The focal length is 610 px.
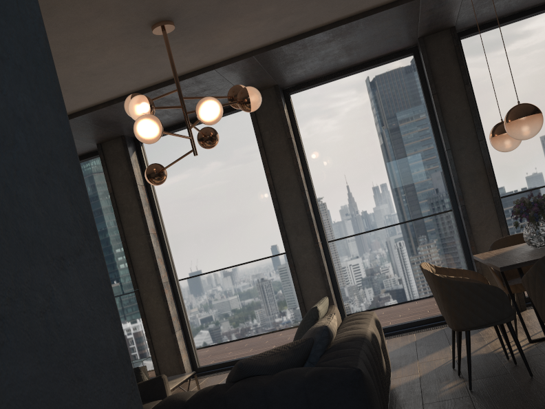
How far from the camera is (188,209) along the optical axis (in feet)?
24.2

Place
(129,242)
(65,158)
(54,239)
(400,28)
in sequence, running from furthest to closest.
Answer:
(129,242) > (400,28) > (65,158) > (54,239)

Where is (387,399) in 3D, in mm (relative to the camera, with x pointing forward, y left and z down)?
(3570, -692, 1164)

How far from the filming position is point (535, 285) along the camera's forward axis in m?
3.47

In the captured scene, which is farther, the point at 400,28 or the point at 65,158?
the point at 400,28

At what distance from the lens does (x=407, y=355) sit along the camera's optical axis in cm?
549

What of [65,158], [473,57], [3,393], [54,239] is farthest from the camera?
[473,57]

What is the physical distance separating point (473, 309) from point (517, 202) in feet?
3.20

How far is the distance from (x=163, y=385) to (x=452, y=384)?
210 cm

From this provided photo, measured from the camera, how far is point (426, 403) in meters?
3.90

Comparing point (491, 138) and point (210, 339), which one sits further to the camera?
point (210, 339)

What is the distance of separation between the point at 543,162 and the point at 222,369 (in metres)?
4.22

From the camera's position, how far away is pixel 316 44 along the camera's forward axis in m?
5.90

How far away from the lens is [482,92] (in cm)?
672

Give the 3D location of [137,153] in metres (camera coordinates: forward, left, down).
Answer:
(7.46, 1.65, -0.61)

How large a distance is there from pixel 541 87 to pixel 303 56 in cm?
256

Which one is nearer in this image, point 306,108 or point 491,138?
point 491,138

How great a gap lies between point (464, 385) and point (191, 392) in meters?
2.00

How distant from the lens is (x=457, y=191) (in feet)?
21.2

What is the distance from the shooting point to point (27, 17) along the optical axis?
2.44 feet

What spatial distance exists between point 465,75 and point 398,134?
2.97ft

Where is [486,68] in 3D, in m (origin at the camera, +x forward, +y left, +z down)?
(6.72, -2.27, -1.43)

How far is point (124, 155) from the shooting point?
727cm
